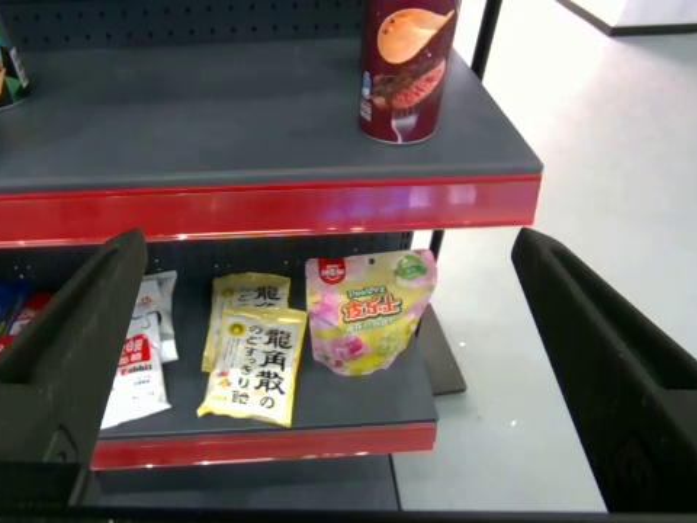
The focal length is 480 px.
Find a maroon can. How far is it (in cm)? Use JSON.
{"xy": [410, 28], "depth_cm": 32.8}
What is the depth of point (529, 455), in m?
1.207
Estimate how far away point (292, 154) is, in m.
0.377
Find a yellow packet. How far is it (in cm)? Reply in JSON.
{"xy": [251, 379], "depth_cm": 70.8}
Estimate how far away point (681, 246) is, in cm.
176.3
